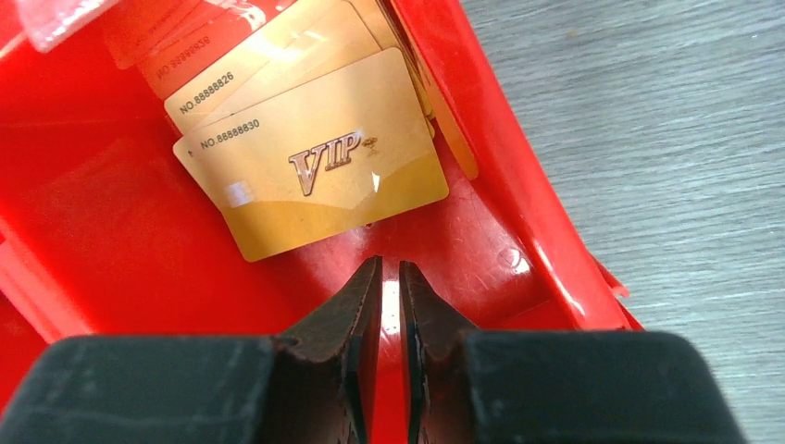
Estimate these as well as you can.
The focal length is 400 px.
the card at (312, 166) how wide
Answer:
2 in
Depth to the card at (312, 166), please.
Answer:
6 in
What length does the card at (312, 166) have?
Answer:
3 in
